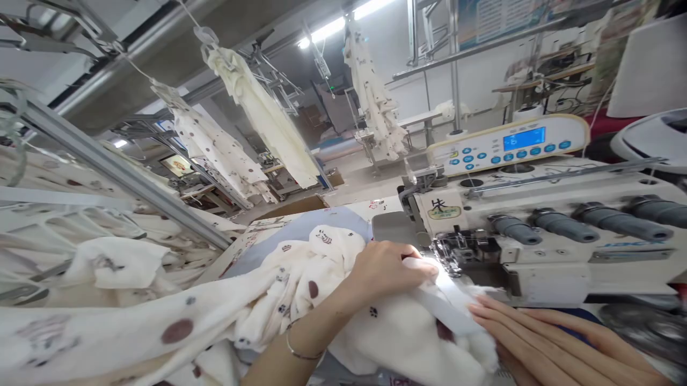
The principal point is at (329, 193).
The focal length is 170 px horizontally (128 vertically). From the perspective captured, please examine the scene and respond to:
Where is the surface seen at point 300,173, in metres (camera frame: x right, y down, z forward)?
(-0.196, -0.187, 1.161)

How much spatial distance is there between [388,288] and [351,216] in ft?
1.50

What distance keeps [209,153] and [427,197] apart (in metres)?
1.45

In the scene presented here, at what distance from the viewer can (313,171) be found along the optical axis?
119.0 cm

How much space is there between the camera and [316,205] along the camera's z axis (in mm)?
1316

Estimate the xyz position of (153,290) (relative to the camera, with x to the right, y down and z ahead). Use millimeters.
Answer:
(-327, 240, 313)

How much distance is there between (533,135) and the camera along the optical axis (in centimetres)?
21.5

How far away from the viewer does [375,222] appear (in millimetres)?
381

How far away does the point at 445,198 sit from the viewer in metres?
0.20

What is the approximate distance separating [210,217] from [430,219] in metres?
0.96

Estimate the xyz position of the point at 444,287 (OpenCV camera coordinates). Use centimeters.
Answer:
(14.1, 15.1, 20.4)

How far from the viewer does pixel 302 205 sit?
133.6 centimetres

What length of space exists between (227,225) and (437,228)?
3.222ft

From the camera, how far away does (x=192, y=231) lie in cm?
79.1

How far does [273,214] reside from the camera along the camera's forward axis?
4.441 feet

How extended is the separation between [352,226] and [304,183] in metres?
0.74

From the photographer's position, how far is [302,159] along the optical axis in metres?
1.12
